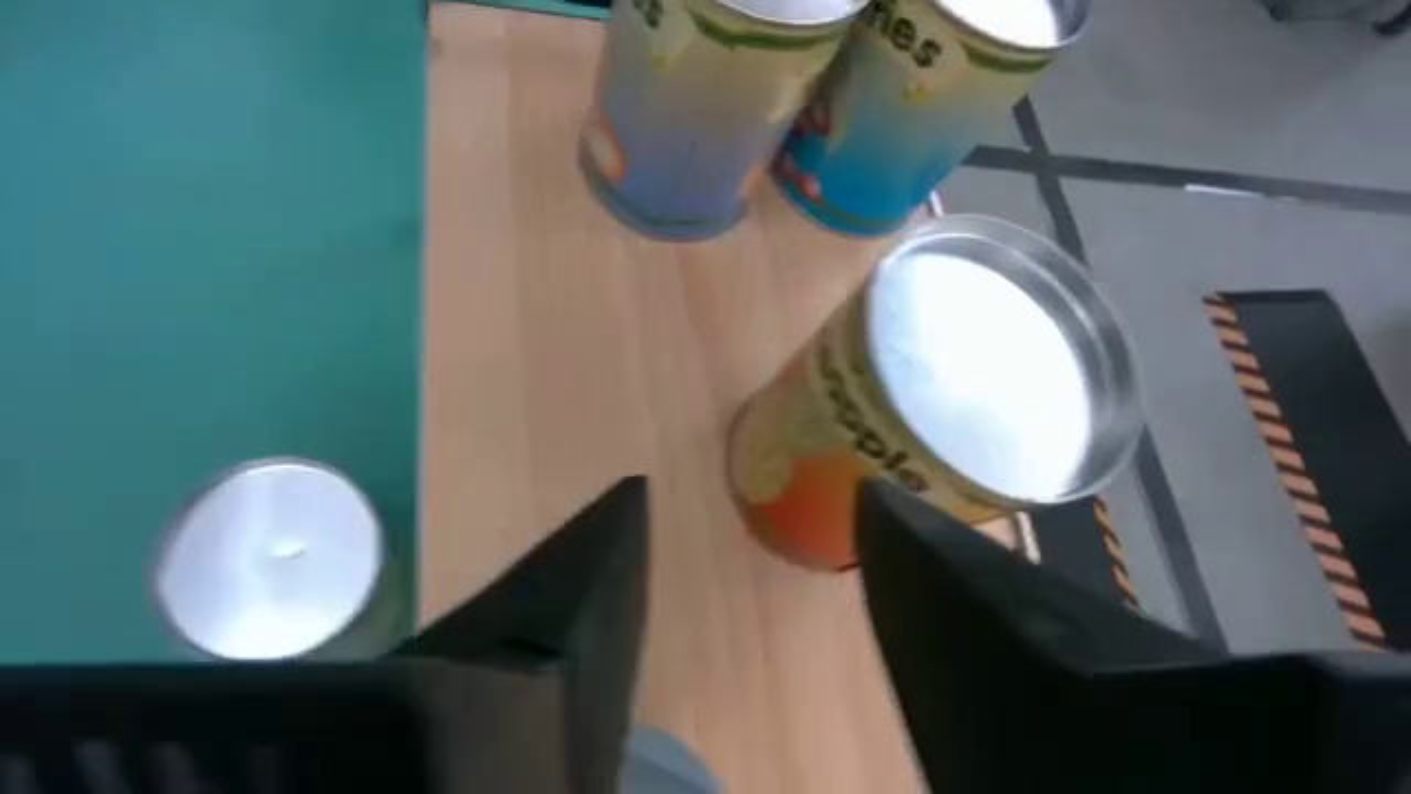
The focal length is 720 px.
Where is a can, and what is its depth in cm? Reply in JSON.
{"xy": [953, 393], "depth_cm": 15.0}
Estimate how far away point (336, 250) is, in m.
0.376
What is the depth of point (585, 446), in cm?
22.3
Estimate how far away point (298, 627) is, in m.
0.230
